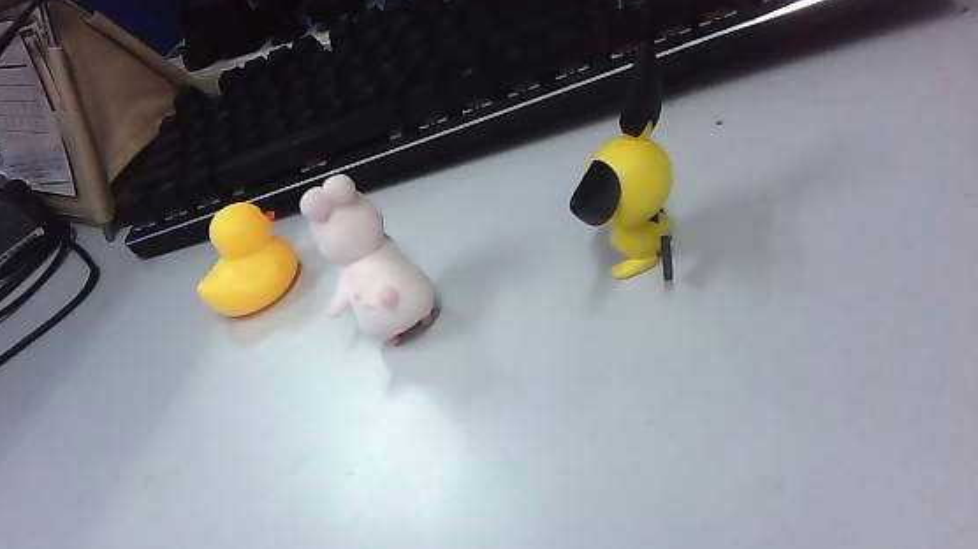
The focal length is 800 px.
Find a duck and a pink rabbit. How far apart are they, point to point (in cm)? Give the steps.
Duck: pixel (245, 259), depth ≈ 37.6 cm
Pink rabbit: pixel (370, 280), depth ≈ 30.7 cm
Offset across the image ≈ 6.4 cm
Depth offset = 37.6 - 30.7 = 6.9 cm
Total distance = √(offset across the image² + depth offset²) = √(6.4² + 6.9²) = 9.4 cm
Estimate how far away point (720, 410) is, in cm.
23.7
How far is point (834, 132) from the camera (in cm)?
30.7
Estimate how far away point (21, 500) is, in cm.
35.2
